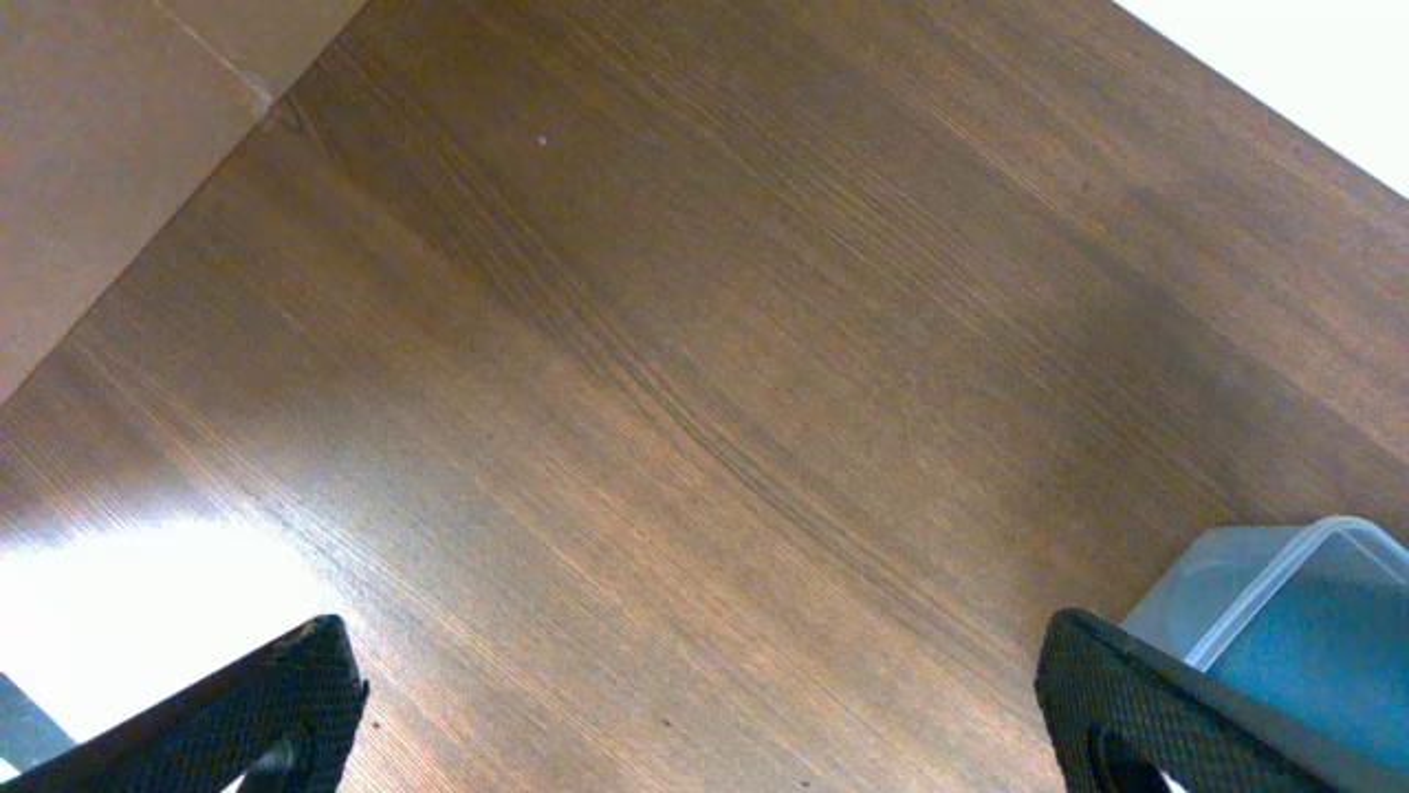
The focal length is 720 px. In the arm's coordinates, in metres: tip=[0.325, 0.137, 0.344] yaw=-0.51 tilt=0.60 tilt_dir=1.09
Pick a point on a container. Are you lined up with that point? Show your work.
Container: pixel (1317, 615)
Going straight down, the gripper lands at: (717, 533)
Gap right in the picture: about 0.325 m
Gap up in the picture: about -0.040 m
Picture right, in the arm's axes = (cos(yaw), sin(yaw)) = (cos(-0.51), sin(-0.51)) = (0.873, -0.488)
Picture up, in the arm's axes = (-sin(yaw), cos(yaw)) = (0.488, 0.873)
Move = gap right * picture right + gap up * picture up = 0.325 * (0.873, -0.488) + (-0.040) * (0.488, 0.873) = (0.264, -0.194) m
Goal = tip + move = (0.325, 0.137) + (0.264, -0.194) = (0.589, -0.057) m
Length of the move = sqrt(0.264^2 + (-0.194)^2) = 0.328 m
Lined up (within 0.02 m)? 0.328 >= 0.02, so no
